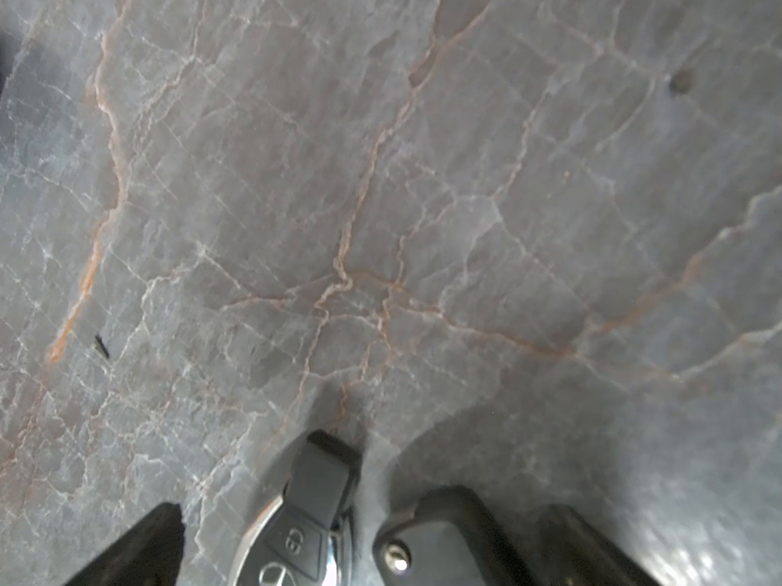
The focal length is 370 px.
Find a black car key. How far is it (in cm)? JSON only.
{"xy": [286, 582], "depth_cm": 10.4}
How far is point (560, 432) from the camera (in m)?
0.09
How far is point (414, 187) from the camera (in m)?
0.10
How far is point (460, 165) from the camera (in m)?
0.10
